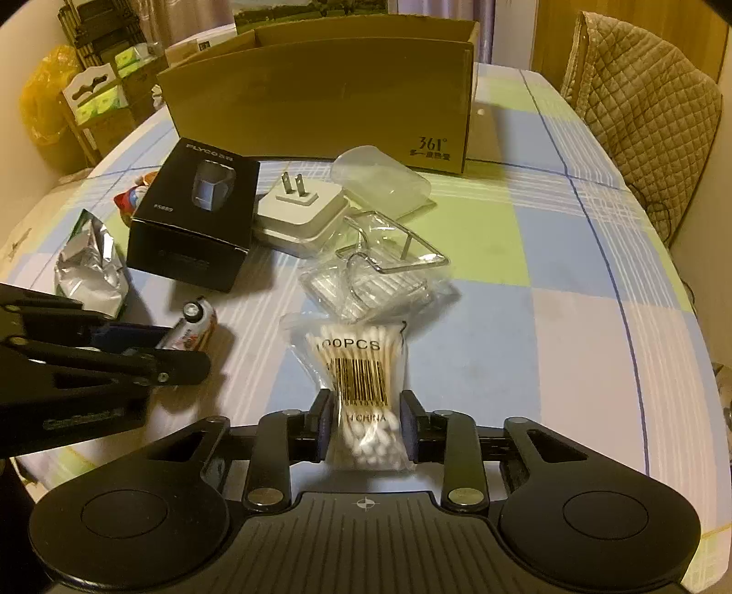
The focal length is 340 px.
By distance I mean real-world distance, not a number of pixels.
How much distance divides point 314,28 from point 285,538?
21.16 inches

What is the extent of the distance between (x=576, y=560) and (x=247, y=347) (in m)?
0.20

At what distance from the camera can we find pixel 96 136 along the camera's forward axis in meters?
0.91

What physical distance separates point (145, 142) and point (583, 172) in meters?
0.64

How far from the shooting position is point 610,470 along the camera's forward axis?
0.181 ft

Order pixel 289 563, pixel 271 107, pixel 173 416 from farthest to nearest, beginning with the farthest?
pixel 271 107, pixel 173 416, pixel 289 563

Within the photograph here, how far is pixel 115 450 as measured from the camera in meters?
0.16

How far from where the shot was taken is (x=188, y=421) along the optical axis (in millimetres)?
172

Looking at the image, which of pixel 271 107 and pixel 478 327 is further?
pixel 271 107

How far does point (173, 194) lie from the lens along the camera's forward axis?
18.6 cm

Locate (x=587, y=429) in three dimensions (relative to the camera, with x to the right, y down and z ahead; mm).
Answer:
(123, 62, 153)

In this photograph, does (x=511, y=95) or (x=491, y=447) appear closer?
(x=491, y=447)

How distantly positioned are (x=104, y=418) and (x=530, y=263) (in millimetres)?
265

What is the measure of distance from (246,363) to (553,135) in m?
0.43

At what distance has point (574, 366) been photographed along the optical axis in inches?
6.90

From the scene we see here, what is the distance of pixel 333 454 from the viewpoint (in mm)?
129

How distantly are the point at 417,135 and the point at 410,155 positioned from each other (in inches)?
0.92

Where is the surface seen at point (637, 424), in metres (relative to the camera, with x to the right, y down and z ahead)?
(0.162, 0.064, 0.148)

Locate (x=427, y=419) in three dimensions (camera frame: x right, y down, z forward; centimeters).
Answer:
(2.0, 3.2, 10.3)

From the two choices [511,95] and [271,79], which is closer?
[271,79]

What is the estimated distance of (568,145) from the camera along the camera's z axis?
1.084ft

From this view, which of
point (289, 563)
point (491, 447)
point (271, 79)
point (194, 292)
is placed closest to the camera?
point (289, 563)

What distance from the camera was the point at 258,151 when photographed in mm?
327
